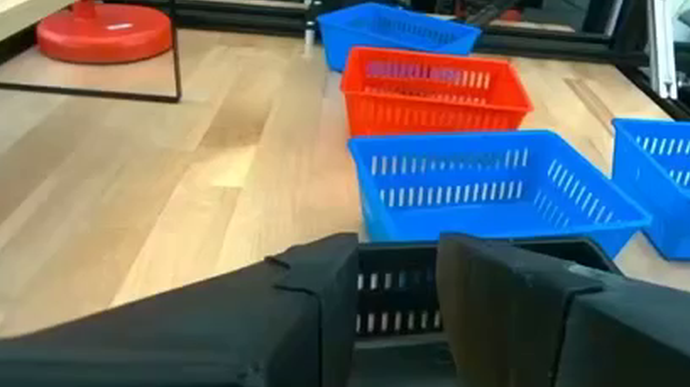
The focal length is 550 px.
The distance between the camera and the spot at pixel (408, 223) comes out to 15.8 inches.
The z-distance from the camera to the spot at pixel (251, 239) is 14.9 inches.
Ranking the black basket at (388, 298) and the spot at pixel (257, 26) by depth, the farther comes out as the spot at pixel (257, 26).
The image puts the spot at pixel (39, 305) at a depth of 12.2 inches.
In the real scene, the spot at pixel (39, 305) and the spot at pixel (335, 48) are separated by 18.2 inches, point to point.
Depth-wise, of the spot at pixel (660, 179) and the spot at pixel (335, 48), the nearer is the spot at pixel (660, 179).
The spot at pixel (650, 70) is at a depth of 29.2 inches.
